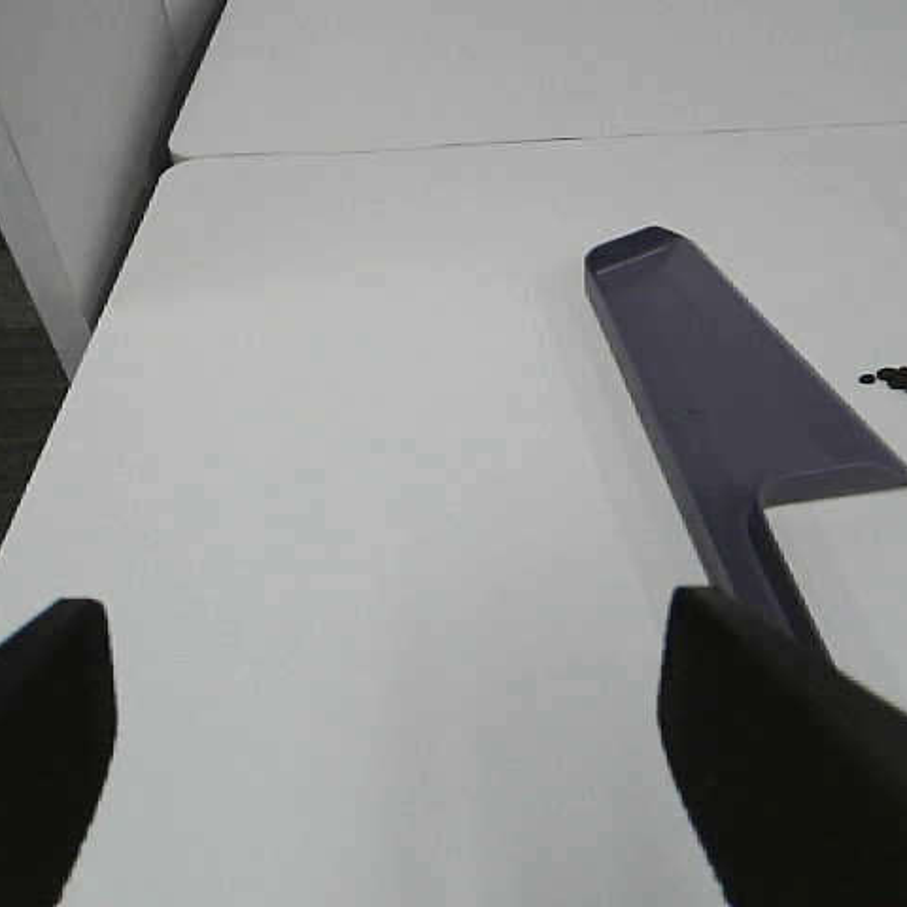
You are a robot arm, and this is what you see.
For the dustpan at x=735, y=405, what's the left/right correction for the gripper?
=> About 19.7 cm right, I think.
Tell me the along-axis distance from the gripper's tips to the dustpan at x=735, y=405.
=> It's 37.2 cm.
